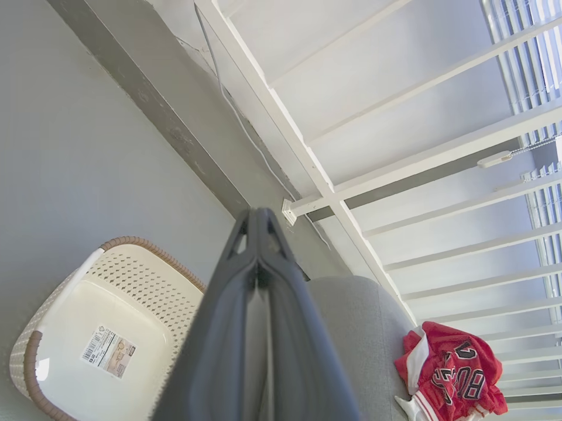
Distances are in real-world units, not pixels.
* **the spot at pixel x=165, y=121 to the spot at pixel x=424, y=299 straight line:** 122.0 centimeters
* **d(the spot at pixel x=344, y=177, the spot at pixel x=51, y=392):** 107.0 centimeters
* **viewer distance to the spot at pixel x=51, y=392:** 35.5 centimeters
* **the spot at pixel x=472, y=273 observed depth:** 120.0 centimeters
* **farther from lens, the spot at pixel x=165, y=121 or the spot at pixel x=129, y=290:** the spot at pixel x=165, y=121
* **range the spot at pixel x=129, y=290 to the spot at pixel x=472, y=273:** 125.0 centimeters
